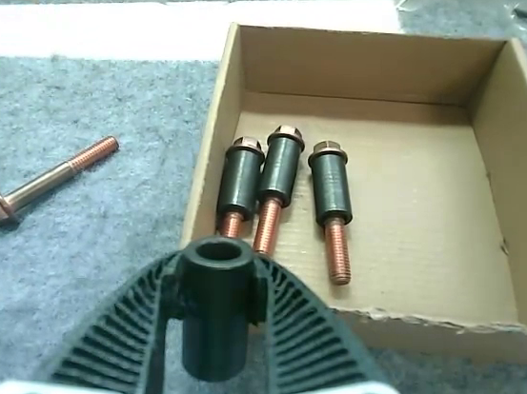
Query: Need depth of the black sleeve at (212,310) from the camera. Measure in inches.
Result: about 4.5 inches
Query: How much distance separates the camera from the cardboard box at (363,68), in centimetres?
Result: about 24.9 centimetres
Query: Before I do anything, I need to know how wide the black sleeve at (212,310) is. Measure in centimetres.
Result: about 2.1 centimetres
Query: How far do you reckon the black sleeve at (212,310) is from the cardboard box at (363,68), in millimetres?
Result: about 185 millimetres
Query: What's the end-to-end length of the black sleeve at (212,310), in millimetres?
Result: about 41 millimetres
